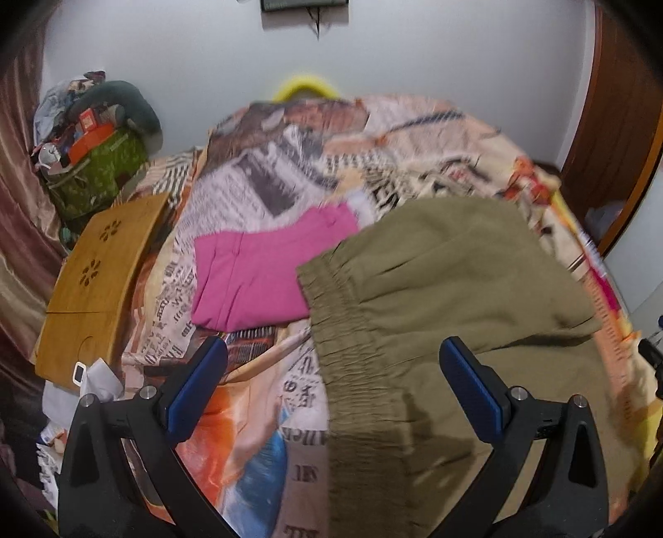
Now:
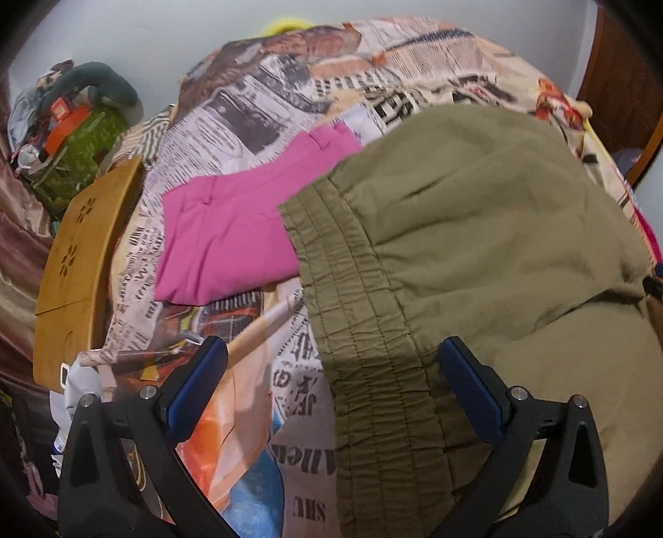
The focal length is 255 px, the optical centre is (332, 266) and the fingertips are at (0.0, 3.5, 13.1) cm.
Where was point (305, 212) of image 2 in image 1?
[315, 275]
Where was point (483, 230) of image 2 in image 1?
[437, 294]
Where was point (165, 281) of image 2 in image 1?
[201, 311]
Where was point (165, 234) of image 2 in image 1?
[197, 273]
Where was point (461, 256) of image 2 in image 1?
[415, 311]
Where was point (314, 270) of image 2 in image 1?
[320, 315]
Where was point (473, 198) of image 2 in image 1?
[430, 273]
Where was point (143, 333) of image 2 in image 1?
[179, 346]
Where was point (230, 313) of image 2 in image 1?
[251, 340]
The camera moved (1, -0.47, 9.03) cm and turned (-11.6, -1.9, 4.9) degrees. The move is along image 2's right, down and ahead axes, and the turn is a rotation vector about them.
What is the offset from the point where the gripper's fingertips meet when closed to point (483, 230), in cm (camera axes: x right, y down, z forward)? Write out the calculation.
In image 1: (437, 294)
Lens distortion: too large to triangulate
Estimated depth ≈ 14.3 cm
Right of the camera ≈ 9.8 cm
Down from the camera ≈ -2.3 cm
From the fingertips = (right, down, depth) − fingertips = (9.8, -2.3, 14.3) − (0.0, 3.5, 13.1) = (9.8, -5.8, 1.2) cm
Is that point where the fingertips would close? no
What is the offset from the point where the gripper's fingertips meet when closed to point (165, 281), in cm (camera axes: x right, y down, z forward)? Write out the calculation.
In image 1: (201, 311)
Lens distortion: too large to triangulate
Estimated depth ≈ 21.3 cm
Right of the camera ≈ -16.5 cm
Down from the camera ≈ 1.5 cm
From the fingertips = (right, down, depth) − fingertips = (-16.5, 1.5, 21.3) − (0.0, 3.5, 13.1) = (-16.5, -2.0, 8.2) cm
Is that point where the fingertips would close? no
